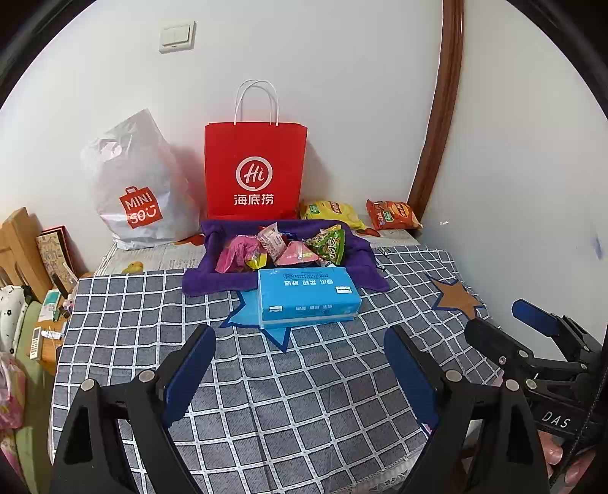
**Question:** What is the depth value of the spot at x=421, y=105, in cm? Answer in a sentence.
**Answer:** In camera coordinates, the spot at x=421, y=105 has a depth of 55.7 cm.

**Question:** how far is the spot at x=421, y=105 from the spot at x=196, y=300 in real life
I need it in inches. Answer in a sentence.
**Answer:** The distance from the spot at x=196, y=300 to the spot at x=421, y=105 is 33.1 in.

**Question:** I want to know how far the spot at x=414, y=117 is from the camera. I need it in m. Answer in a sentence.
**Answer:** The estimated depth of the spot at x=414, y=117 from the camera is 0.586 m.

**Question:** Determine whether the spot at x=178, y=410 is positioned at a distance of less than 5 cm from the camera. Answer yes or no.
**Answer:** no

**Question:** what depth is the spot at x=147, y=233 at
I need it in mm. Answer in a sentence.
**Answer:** The estimated depth of the spot at x=147, y=233 from the camera is 462 mm.

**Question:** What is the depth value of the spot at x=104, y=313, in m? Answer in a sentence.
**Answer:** Looking through the camera, the spot at x=104, y=313 is about 0.309 m away.

